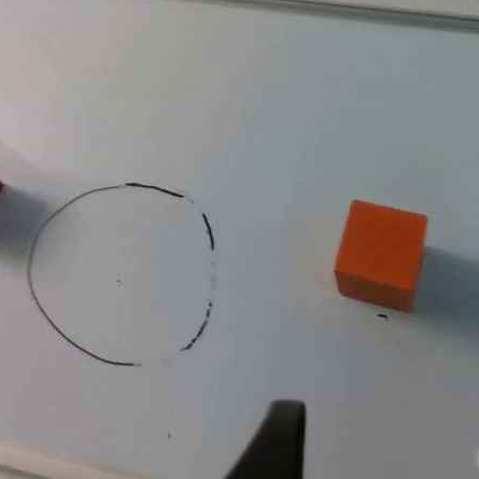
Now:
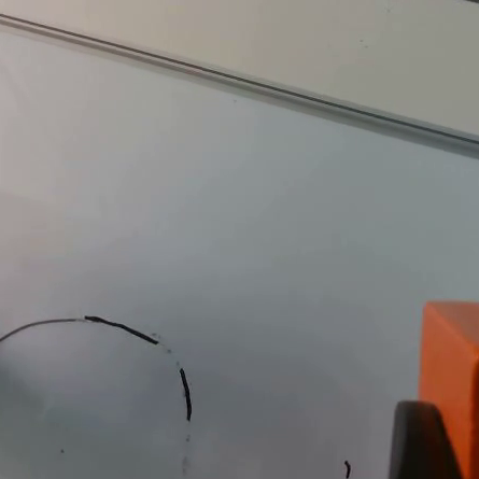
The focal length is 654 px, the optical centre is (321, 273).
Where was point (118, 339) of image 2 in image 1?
[153, 197]
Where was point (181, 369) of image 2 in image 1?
[203, 214]
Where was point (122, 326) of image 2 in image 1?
[155, 187]
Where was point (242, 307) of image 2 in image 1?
[247, 164]
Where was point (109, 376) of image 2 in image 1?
[148, 224]
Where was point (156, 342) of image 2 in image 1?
[182, 196]
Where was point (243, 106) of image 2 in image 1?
[237, 13]
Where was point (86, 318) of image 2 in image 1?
[127, 184]
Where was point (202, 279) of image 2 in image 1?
[214, 147]
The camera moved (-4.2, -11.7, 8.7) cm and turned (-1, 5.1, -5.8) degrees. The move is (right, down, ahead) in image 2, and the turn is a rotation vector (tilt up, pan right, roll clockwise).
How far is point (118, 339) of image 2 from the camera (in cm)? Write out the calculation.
Same point in image 1: (153, 197)
Lens distortion: small
Corrected for the turn = (153, 197) rotated by (1, -5.1, 5.8) degrees = (98, 163)
Disparity in y = 163 - 339 = -176 px
Pixels from centre = 163 - 273 = -110 px
Depth = (focal length * move down - pixels from centre * move ahead) / disparity = (654 * (-11.7) - (-110) * 8.7) / (-176) = (-7651.8 - (-957)) / (-176) = -6694.8 / (-176) = 38.0 cm
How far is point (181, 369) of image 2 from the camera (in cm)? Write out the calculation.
Same point in image 1: (203, 214)
Lens distortion: small
Corrected for the turn = (203, 214) rotated by (1, -5.1, 5.8) degrees = (149, 186)
Disparity in y = 186 - 369 = -183 px
Pixels from centre = 186 - 273 = -87 px
Depth = (focal length * move down - pixels from centre * move ahead) / disparity = (654 * (-11.7) - (-87) * 8.7) / (-183) = (-7651.8 - (-756.9)) / (-183) = -6894.9 / (-183) = 37.7 cm
